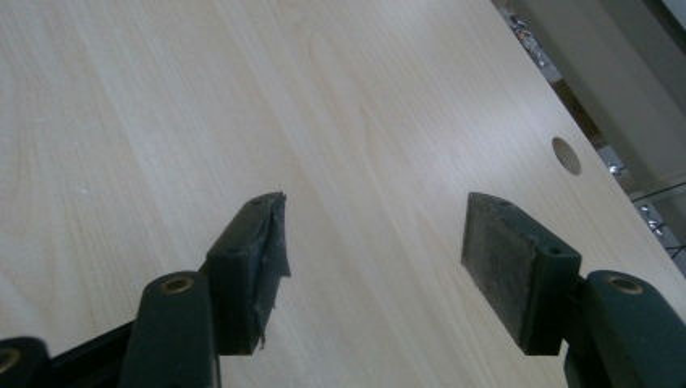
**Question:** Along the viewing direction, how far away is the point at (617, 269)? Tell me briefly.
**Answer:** About 0.358 m.

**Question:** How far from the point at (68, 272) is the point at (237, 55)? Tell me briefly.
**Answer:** Close to 0.150 m.

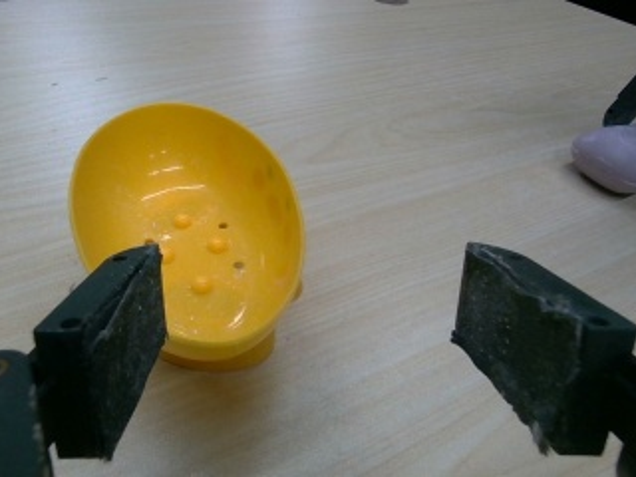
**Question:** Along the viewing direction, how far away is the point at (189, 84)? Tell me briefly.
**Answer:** About 0.323 m.

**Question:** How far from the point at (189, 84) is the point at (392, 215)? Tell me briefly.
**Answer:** Close to 0.192 m.

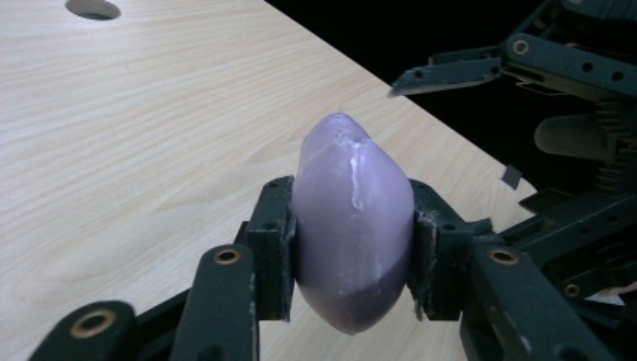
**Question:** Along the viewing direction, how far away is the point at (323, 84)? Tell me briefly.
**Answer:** About 0.419 m.

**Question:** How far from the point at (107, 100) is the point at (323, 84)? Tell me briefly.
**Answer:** Close to 0.241 m.

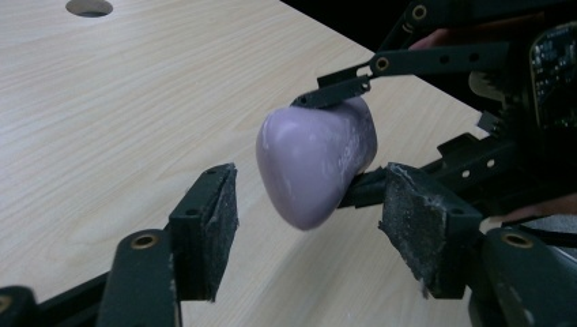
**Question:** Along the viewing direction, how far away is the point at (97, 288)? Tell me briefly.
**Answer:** About 0.064 m.

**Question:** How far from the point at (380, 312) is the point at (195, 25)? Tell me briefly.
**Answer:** Close to 0.395 m.

